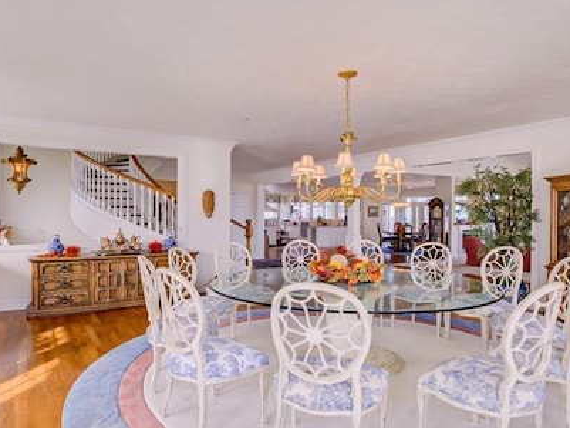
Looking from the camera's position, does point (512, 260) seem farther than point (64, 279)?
No

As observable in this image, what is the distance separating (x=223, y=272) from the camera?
3.90 meters

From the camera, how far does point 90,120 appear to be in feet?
14.9

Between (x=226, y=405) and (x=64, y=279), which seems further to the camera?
(x=64, y=279)

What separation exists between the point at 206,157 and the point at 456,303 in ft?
14.0

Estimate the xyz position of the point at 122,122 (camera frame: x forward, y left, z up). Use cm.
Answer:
(471, 204, 114)

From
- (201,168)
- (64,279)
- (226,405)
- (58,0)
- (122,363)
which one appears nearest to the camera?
(58,0)

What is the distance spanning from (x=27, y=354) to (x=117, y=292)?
164 cm

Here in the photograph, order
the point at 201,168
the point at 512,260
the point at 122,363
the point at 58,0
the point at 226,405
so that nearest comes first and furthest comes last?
the point at 58,0 → the point at 226,405 → the point at 122,363 → the point at 512,260 → the point at 201,168

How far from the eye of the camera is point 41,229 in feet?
20.4

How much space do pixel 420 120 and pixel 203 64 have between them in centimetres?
281

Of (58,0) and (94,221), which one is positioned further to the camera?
(94,221)

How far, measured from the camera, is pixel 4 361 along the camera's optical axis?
3.06 meters

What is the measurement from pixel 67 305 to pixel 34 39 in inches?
128

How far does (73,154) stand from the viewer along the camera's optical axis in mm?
6325

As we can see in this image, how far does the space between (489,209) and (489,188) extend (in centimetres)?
29

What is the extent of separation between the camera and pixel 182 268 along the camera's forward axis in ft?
13.2

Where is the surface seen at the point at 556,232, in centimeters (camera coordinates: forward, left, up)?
(458, -302, -21)

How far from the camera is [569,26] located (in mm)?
2453

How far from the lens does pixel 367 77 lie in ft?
10.5

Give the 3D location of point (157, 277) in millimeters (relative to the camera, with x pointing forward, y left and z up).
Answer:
(2325, 794, -394)

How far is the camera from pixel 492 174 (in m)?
5.59

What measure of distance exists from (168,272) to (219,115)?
265 centimetres
